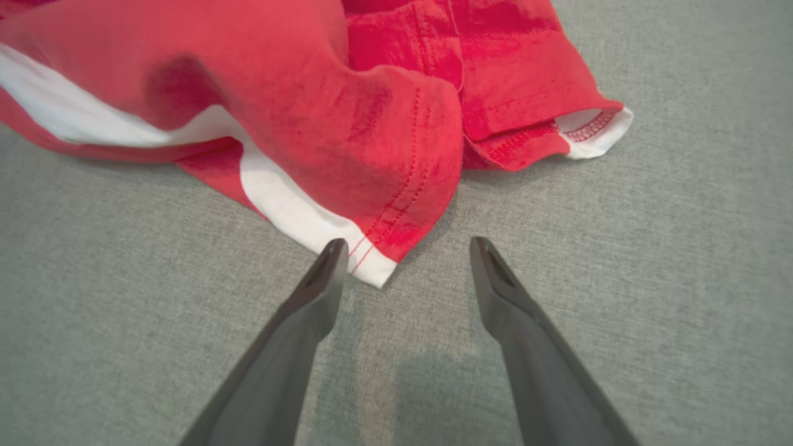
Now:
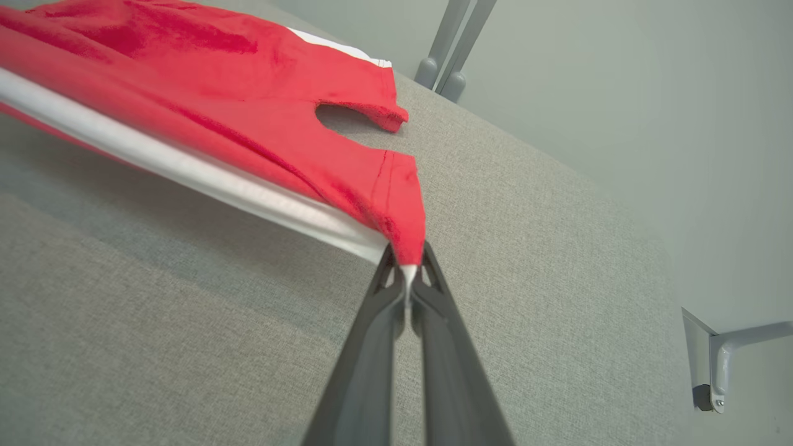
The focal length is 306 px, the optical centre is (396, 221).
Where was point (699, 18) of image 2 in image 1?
out of view
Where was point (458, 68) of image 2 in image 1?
out of view
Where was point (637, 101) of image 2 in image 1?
out of view
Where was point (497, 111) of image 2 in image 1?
out of view
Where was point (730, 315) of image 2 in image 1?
out of view
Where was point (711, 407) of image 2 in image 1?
out of view
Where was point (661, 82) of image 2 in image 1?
out of view
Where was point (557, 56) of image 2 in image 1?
out of view
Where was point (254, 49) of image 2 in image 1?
out of view
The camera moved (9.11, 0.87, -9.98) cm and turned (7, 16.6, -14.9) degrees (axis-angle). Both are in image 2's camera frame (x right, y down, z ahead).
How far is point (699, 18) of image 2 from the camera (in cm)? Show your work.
In image 1: out of view, so can't triangulate
Depth ≈ 44.2 cm
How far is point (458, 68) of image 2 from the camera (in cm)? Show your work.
In image 1: out of view, so can't triangulate
Depth ≈ 66.2 cm
